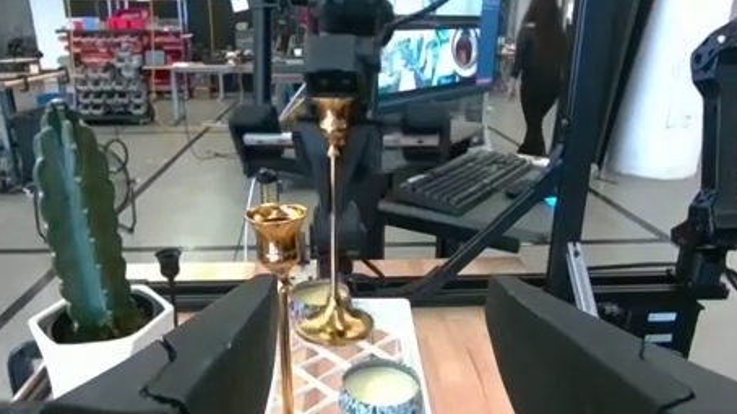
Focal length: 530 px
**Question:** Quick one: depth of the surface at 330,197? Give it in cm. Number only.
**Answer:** 41.5

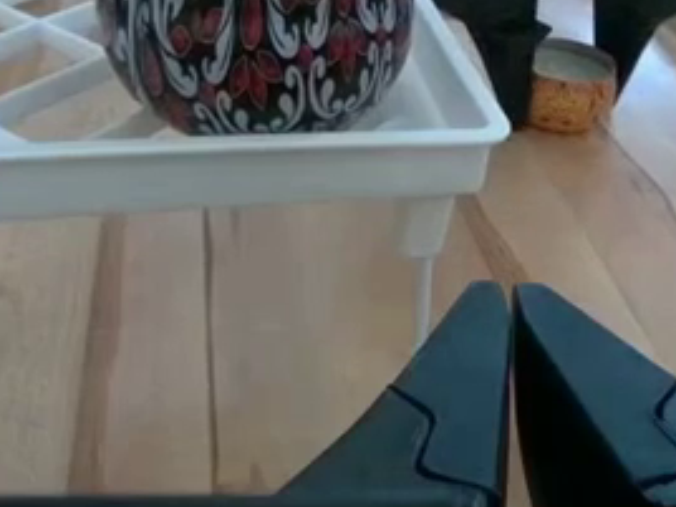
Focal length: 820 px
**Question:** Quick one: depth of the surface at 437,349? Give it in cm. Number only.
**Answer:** 8.5

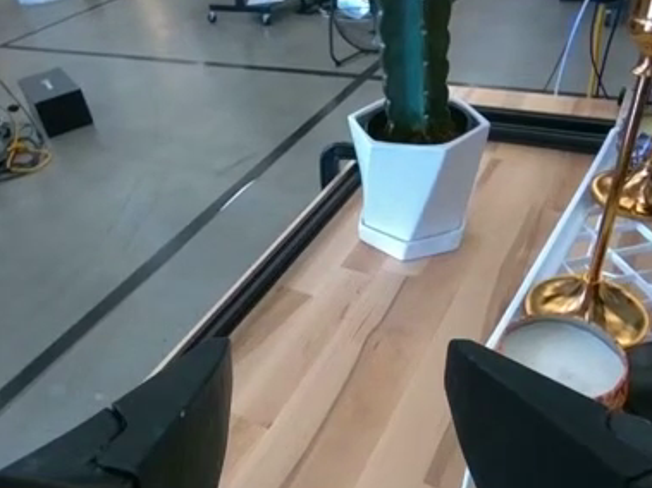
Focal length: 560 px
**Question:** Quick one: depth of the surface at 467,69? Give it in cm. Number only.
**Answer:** 287.0

